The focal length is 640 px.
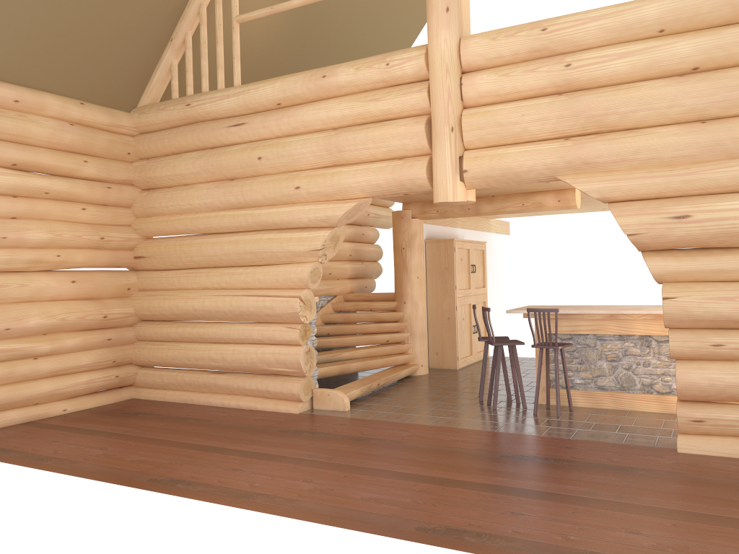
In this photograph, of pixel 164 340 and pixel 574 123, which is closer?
pixel 574 123

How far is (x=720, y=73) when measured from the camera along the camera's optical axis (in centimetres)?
604

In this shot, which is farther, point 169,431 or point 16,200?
point 16,200

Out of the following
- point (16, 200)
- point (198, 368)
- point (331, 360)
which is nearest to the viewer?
point (16, 200)

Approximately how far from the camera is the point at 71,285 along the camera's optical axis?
352 inches

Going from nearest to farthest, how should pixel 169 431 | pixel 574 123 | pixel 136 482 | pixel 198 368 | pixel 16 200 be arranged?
pixel 136 482, pixel 574 123, pixel 169 431, pixel 16 200, pixel 198 368

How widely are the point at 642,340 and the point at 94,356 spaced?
7503mm

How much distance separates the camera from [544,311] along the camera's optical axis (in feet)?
25.4

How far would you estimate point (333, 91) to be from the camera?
26.8ft

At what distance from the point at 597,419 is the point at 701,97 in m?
3.73

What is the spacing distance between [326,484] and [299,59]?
28.5 feet

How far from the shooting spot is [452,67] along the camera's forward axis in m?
7.27

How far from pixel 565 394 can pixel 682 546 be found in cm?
433

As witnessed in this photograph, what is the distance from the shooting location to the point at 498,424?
7.46 m

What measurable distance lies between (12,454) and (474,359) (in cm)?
818

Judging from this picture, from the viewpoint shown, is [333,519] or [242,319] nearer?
[333,519]

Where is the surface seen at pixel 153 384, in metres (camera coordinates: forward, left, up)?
(9.71, 3.28, -1.64)

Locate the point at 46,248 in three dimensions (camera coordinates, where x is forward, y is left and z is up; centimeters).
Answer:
(870, 439, 39)

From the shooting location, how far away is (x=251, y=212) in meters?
8.78

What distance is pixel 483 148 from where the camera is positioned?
7.25 meters

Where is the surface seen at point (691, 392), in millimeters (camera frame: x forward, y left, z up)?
(6158, -3094, -1108)

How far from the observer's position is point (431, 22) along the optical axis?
7.31 meters

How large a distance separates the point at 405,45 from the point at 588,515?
11.6 meters
